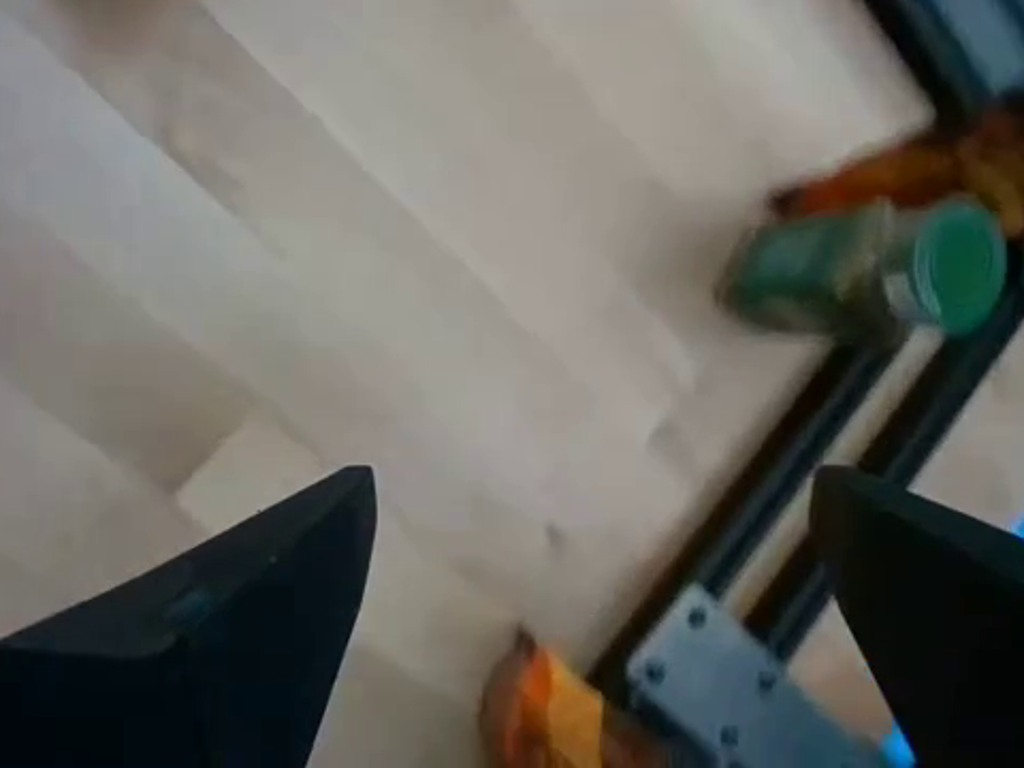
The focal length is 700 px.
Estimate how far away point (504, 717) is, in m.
0.284
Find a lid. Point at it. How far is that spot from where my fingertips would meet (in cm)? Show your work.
Where the fingertips would meet: at (599, 501), depth ≈ 10.9 cm
Lid: at (956, 269), depth ≈ 24.2 cm
Ahead = object depth − fingertip depth = 24.2 − 10.9 = 13.3 cm
Right of the fingertips ≈ 13.9 cm
Down from the fingertips ≈ -5.8 cm
Distance = √(ahead² + right² + down²) = √(13.3² + 13.9² + (-5.8)²) = 20.1 cm
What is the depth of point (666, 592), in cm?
32.7
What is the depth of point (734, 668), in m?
0.322
